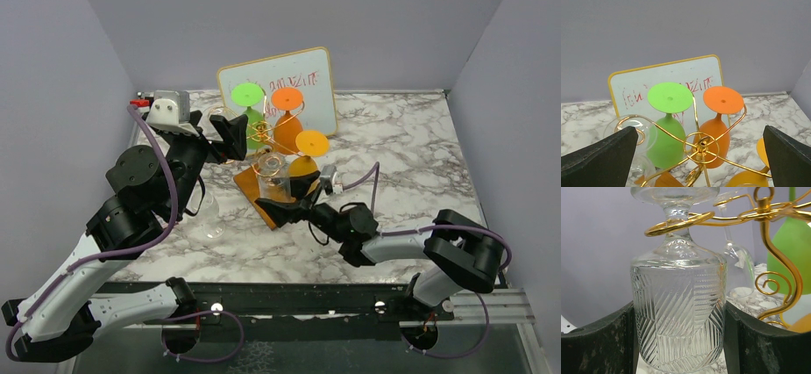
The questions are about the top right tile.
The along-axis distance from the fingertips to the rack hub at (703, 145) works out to 78 millimeters.
